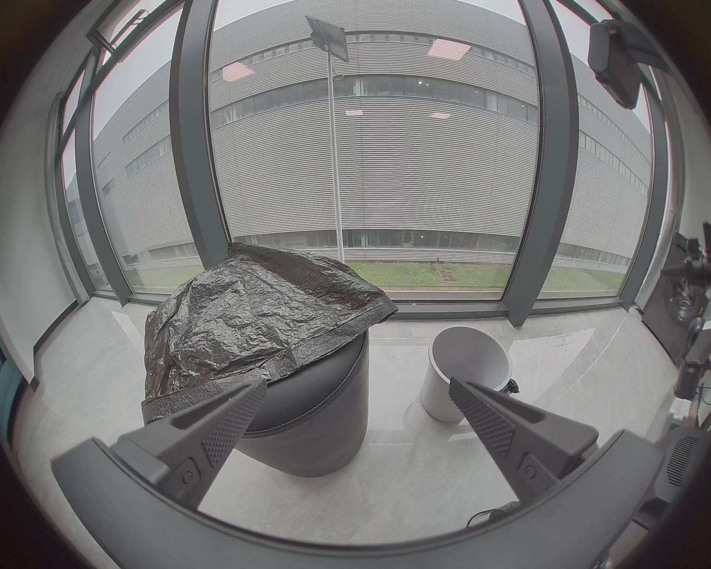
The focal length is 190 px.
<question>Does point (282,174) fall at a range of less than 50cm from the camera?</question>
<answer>No.</answer>
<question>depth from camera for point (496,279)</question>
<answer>Its depth is about 83.9cm.</answer>
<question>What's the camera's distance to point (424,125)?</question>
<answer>It's 53.9cm away.</answer>
